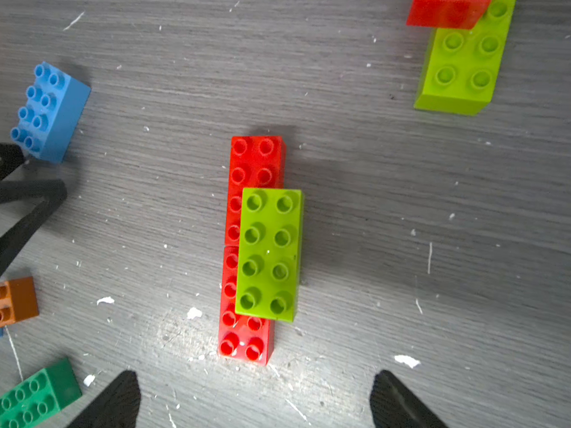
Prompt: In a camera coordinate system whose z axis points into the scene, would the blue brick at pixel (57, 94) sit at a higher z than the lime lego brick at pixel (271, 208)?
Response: yes

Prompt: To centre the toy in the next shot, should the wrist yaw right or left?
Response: left

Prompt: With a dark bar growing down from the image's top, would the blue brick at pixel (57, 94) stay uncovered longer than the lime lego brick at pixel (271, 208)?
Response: no

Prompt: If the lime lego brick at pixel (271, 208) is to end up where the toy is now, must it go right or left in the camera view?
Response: left

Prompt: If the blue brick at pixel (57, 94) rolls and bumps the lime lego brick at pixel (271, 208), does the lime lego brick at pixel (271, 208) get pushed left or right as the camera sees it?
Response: right

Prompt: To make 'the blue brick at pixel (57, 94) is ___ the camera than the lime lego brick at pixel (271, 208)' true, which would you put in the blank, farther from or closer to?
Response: farther from

